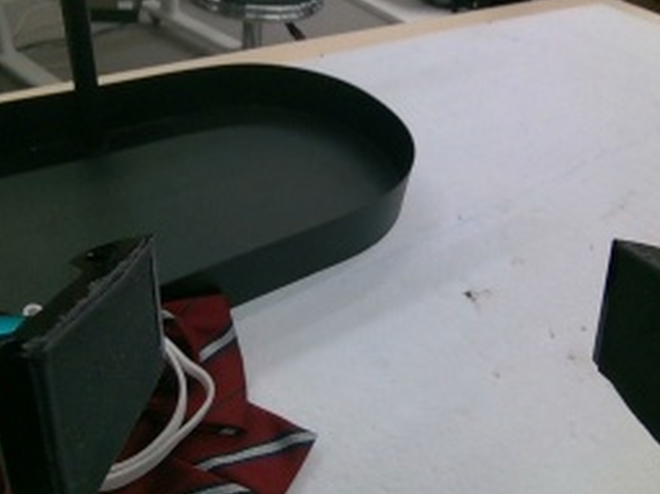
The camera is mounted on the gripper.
Does the gap between the lens and the red striped cloth at (203, 474) exceed 40 cm? -> nope
Figure out whether pixel (148, 314) or pixel (55, 156) is nearer the camera. -> pixel (148, 314)
Measure pixel (366, 104) to pixel (415, 14), straight line. In cm, please. Round it. Leave out the unit. -> 228
